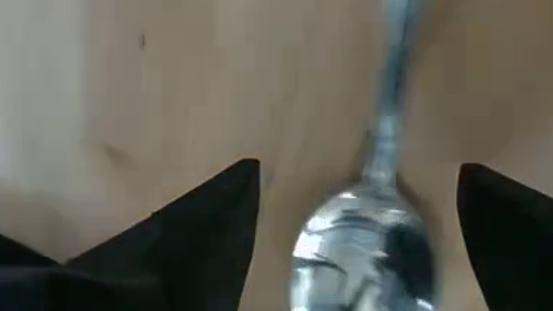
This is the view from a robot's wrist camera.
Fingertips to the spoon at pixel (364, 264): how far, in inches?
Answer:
around 1.5 in
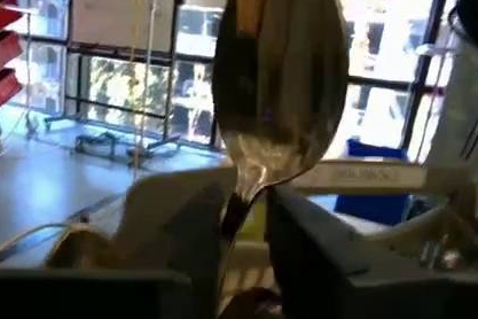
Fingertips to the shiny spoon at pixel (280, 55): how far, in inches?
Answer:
around 1.8 in
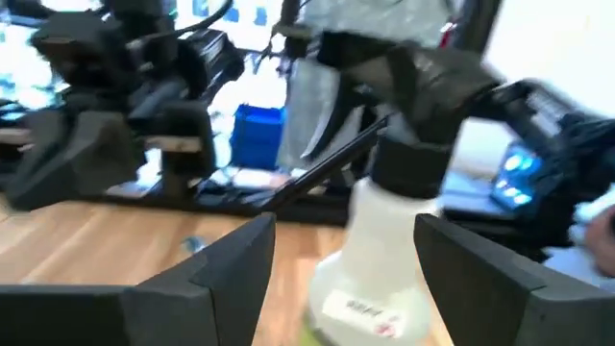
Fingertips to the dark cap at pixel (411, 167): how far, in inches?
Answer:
around 2.5 in
